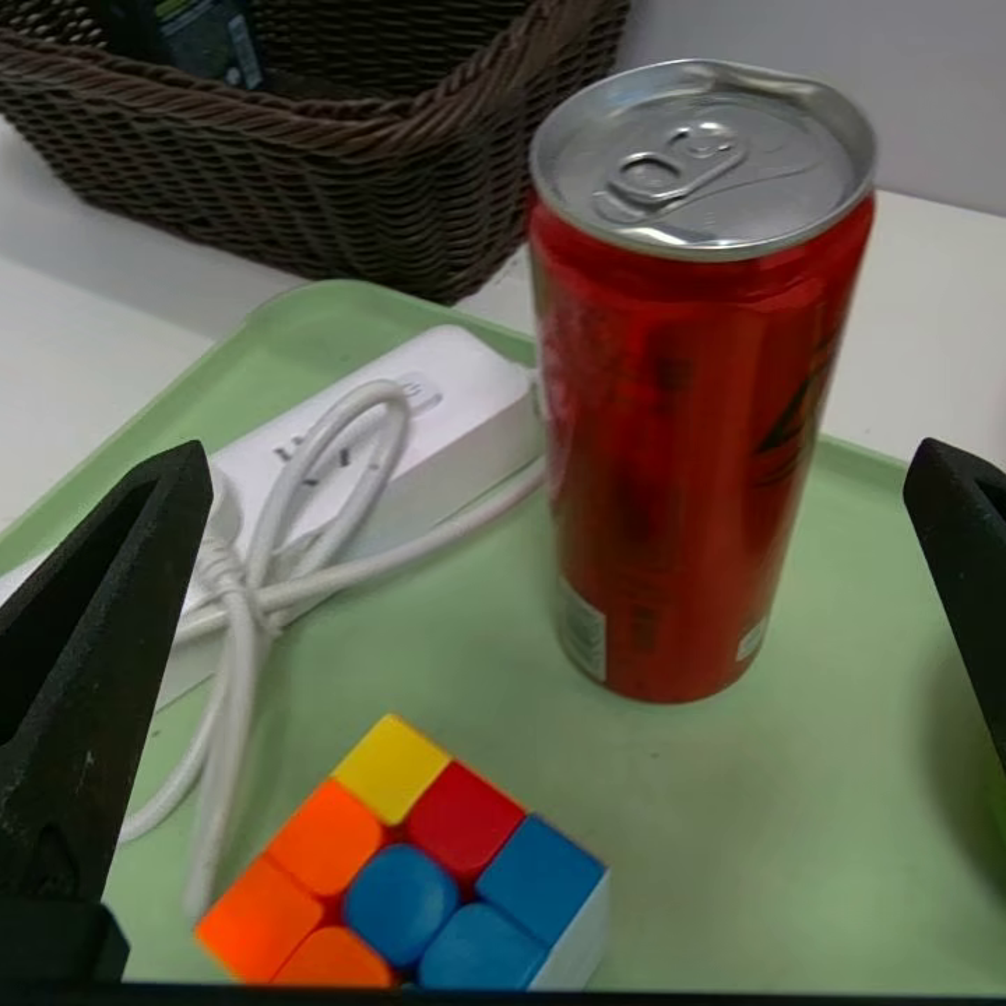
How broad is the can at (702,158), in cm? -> 5.1
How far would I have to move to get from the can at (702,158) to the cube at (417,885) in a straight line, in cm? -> 13.6
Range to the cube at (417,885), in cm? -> 16.7
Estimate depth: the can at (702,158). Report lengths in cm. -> 14.4
